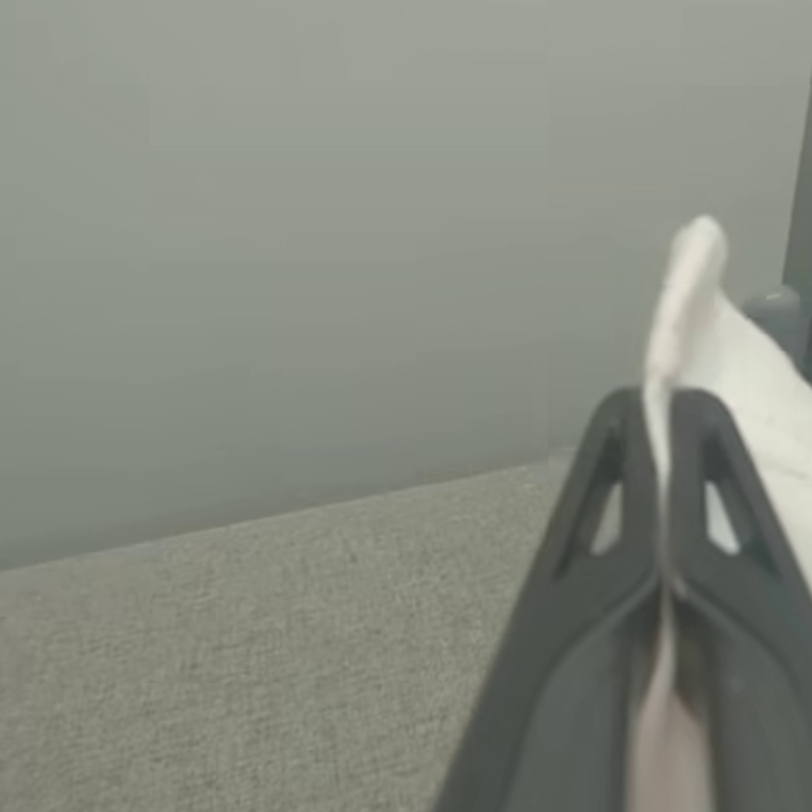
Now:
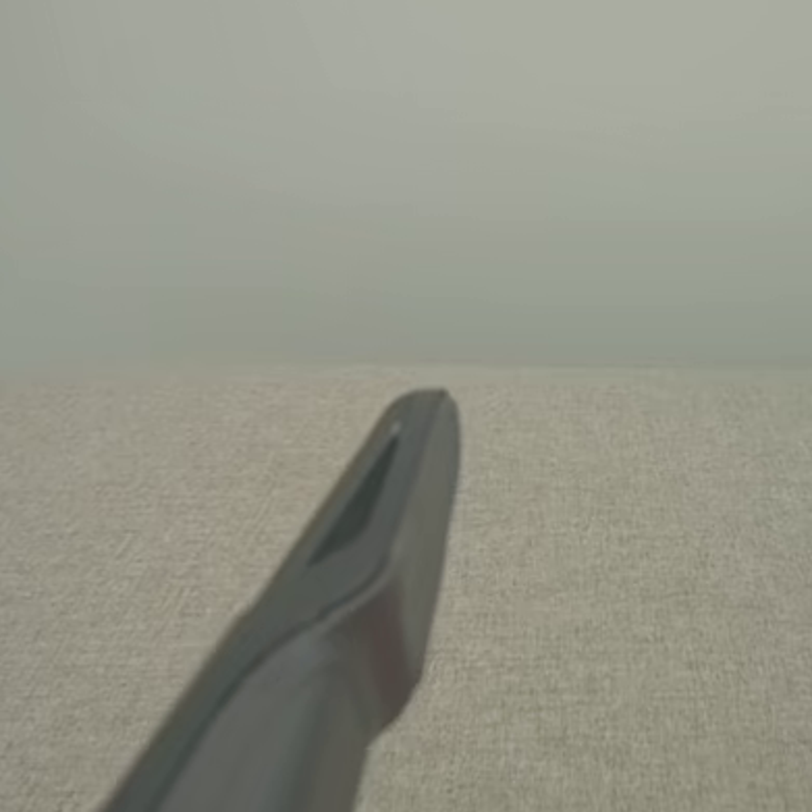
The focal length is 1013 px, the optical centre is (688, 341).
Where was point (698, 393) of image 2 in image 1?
[406, 614]
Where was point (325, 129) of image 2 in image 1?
out of view
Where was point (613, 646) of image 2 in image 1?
out of view
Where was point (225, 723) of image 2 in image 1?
on the gripper
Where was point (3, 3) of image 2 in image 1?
out of view
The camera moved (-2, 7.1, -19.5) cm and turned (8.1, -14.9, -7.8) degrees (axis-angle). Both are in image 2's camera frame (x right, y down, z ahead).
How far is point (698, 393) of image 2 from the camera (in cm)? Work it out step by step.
Match in image 1: (406, 614)
Lens distortion: small
With the camera's turn undone = (406, 614) rotated by (-8.1, 14.9, 7.8) degrees = (626, 736)
Disparity in y = 736 - 393 = 343 px
Pixels from centre = 736 - 341 = 395 px
Depth = (focal length * move down - pixels from centre * move ahead) / disparity = (1013 * 7.1 - 395 * (-19.5)) / 343 = (7192.3 - (-7702.5)) / 343 = 14894.8 / 343 = 43.4 cm
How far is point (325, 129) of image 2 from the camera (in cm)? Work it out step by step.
Match in image 1: out of view, so can't triangulate
Depth: about 67.8 cm
